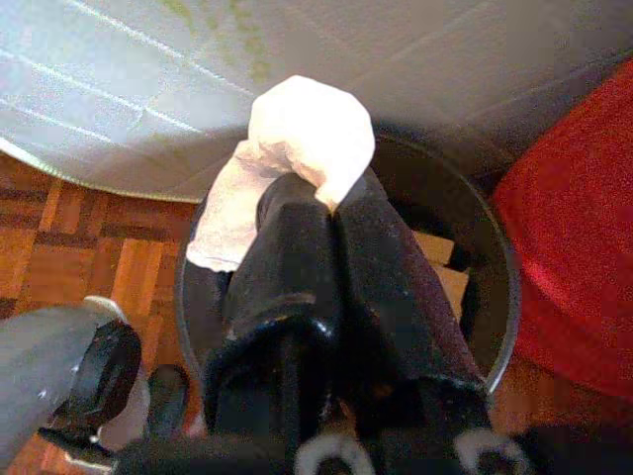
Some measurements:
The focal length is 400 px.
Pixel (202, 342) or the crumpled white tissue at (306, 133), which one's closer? The crumpled white tissue at (306, 133).
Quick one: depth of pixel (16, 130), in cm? 43.6 cm.
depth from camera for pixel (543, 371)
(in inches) 22.0 in.
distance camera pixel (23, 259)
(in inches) 27.4 in.
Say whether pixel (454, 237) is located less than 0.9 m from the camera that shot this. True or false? True.
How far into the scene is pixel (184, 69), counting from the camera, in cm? 30.6 cm.
